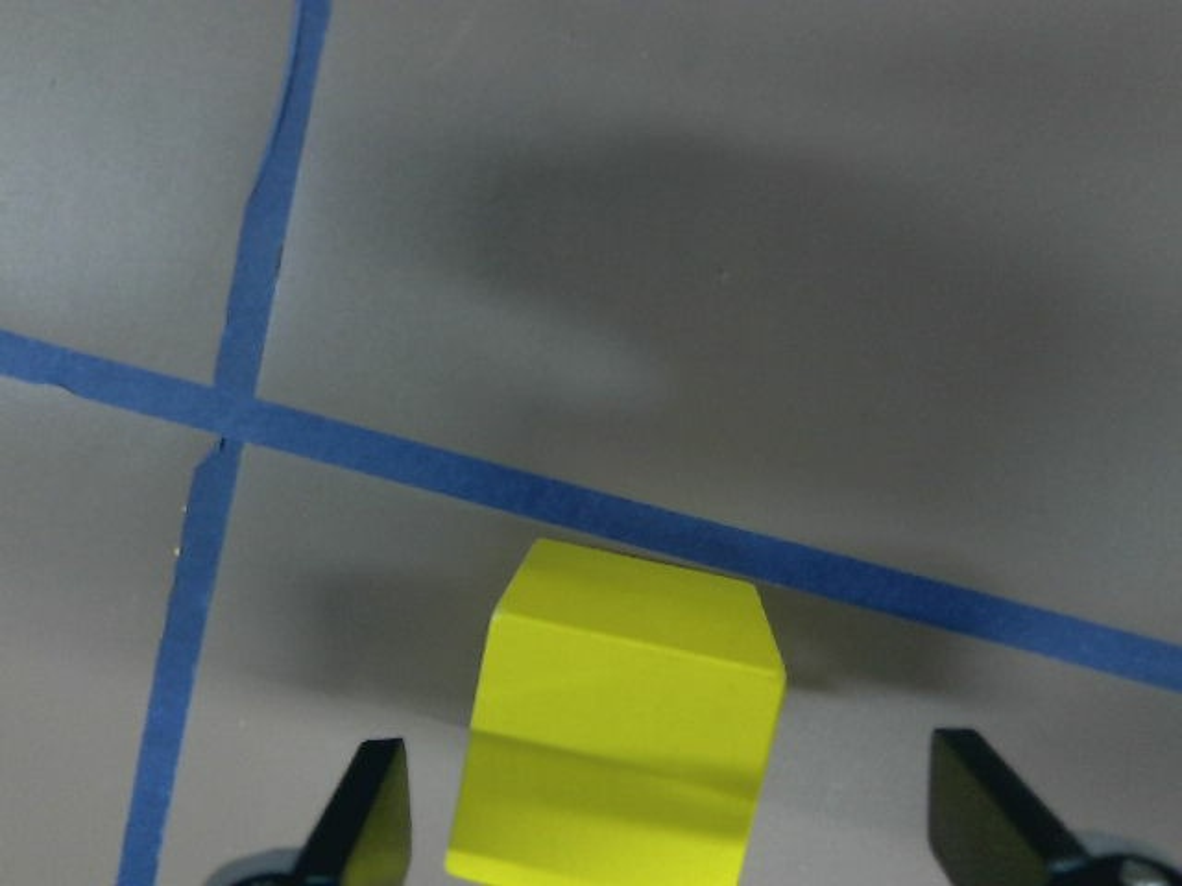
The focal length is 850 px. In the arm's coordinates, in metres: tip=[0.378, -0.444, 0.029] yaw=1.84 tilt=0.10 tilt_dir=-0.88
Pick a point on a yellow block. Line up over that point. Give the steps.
Yellow block: pixel (619, 730)
Going straight down, the gripper lands at: (662, 752)
Error right in the picture ≈ -0.007 m
Error up in the picture ≈ 0.014 m
Picture right, in the arm's axes = (cos(yaw), sin(yaw)) = (cos(1.84), sin(1.84)) = (-0.266, 0.964)
Picture up, in the arm's axes = (-sin(yaw), cos(yaw)) = (-0.964, -0.266)
Move = error right × picture right + error up × picture up = -0.007 × (-0.266, 0.964) + 0.014 × (-0.964, -0.266) = (-0.012, -0.010) m
Goal = tip + move = (0.378, -0.444) + (-0.012, -0.010) = (0.366, -0.454) m
Length of the move = √((-0.012)² + (-0.010)²) = 0.016 m
Lined up before the move (within 0.02 m)? 0.016 < 0.02, so yes
